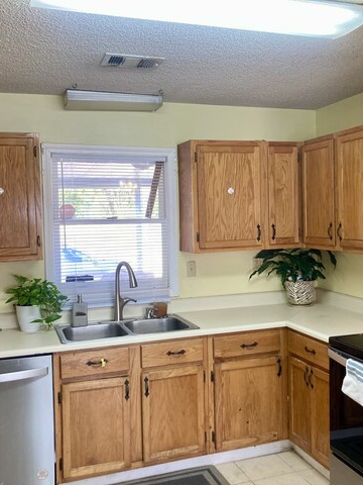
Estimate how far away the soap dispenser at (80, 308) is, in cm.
332.2
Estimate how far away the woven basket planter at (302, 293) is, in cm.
379.9
